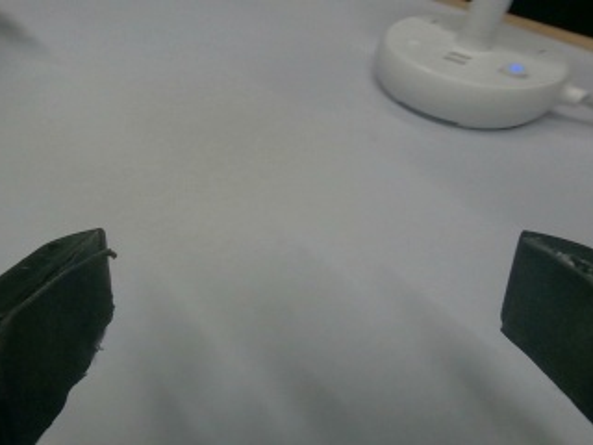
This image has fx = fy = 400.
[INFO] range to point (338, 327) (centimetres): 15
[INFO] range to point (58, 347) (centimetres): 7
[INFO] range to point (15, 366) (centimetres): 6
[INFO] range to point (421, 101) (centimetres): 25
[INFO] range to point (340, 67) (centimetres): 30
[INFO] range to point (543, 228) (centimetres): 20
